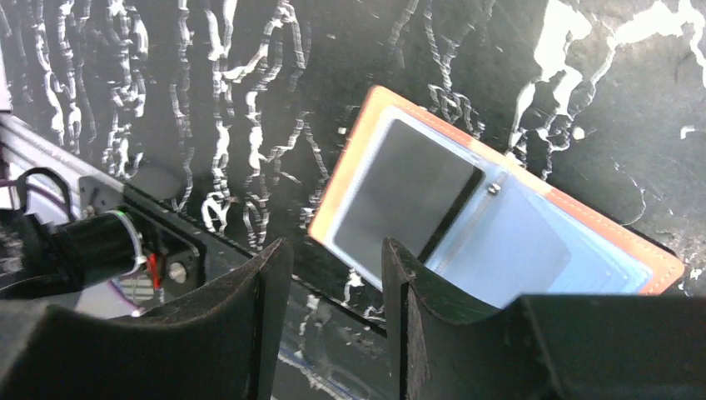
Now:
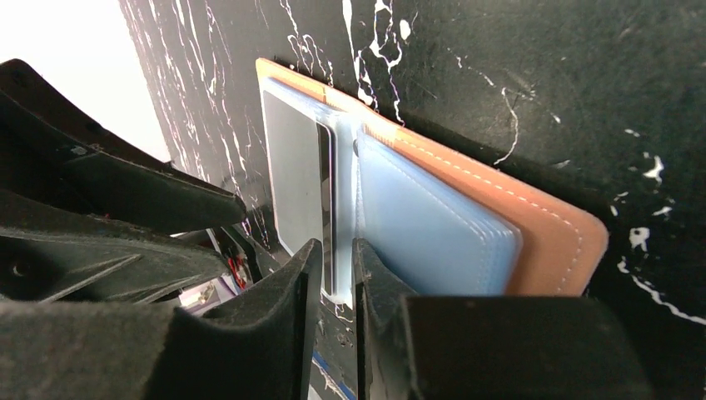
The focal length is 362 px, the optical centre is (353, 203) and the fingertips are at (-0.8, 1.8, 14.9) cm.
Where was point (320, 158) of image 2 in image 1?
[462, 188]
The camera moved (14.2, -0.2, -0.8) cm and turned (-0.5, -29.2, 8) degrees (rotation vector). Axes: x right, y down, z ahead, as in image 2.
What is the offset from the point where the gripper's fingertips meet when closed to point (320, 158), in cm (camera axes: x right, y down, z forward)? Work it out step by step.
Same point in image 1: (462, 188)
Lens distortion: small
Corrected for the turn = (462, 188) rotated by (0.5, 29.2, -8) degrees = (721, 142)
Parallax in x = 721 − 320 = 401 px
Pixels from centre = 721 − 353 = 368 px
Depth = (focal length × move right − pixels from centre × move ahead) ÷ parallax = (362 × 14.2 − 368 × (-0.8)) ÷ 401 = (5140.4 − (-294.4)) ÷ 401 = 5434.8 ÷ 401 = 13.6 cm
Right of the camera = (x − centre x) × depth ÷ focal length = (320 − 353) × 13.6 ÷ 362 = -1.2 cm
Down from the camera = (y − centre y) × depth ÷ focal length = (158 − 203) × 13.6 ÷ 362 = -1.7 cm
Offset = (right, down, depth) − fingertips = (-1.2, -1.7, 13.6) − (-0.8, 1.8, 14.9) = (-0.4, -3.5, -1.3) cm
Is that point where the fingertips would close? no
